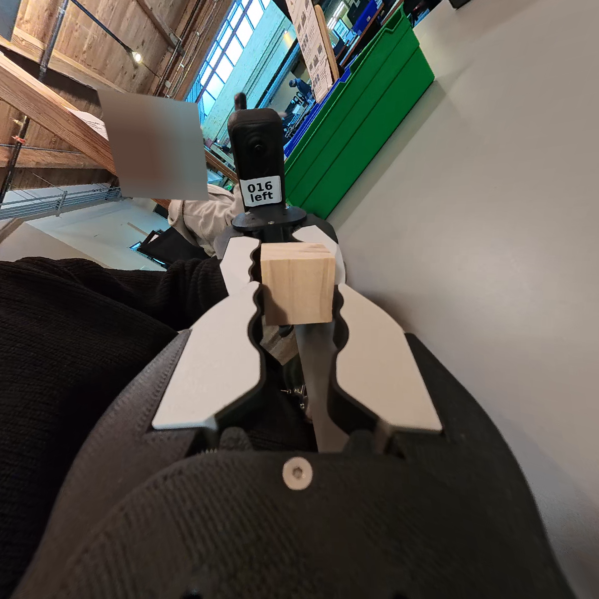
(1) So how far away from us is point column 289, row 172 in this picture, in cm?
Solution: It's roughly 39.4 cm from the lens.
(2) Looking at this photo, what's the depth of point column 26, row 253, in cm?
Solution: I'd say 335.6 cm.
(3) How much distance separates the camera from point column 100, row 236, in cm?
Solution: I'd estimate 407.1 cm.
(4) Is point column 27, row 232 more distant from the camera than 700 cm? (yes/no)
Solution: No.
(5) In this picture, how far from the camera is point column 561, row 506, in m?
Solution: I'd say 0.083 m.
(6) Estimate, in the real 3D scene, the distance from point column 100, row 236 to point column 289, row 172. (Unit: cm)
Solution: 494.6 cm or so.
